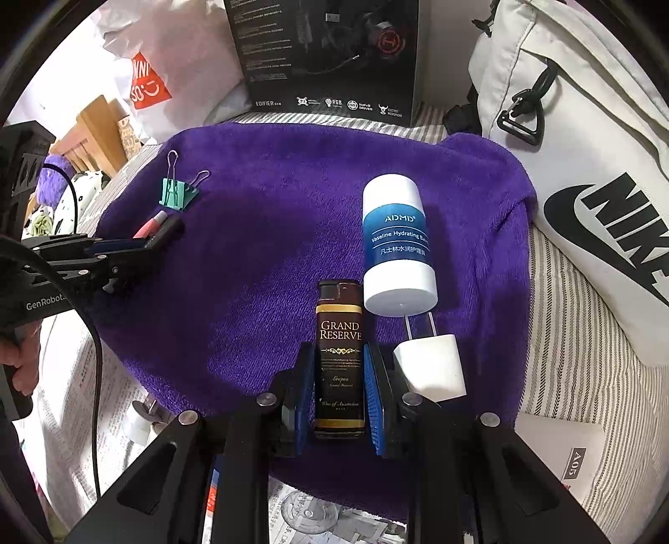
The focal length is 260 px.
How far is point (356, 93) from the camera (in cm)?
21.8
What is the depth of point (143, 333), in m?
0.140
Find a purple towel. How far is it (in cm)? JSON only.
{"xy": [208, 329], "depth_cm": 14.0}
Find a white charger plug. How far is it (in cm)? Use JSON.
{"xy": [428, 361], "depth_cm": 9.9}
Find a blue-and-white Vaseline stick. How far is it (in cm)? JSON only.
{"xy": [398, 282], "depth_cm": 10.7}
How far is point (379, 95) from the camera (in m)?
0.212
